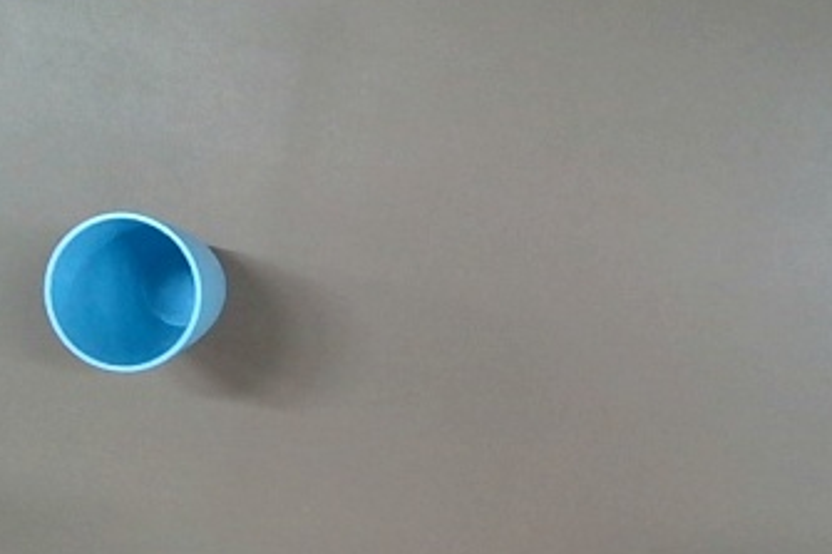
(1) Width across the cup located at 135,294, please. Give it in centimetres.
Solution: 8.4 centimetres
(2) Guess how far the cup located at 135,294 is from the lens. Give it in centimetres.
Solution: 57.0 centimetres
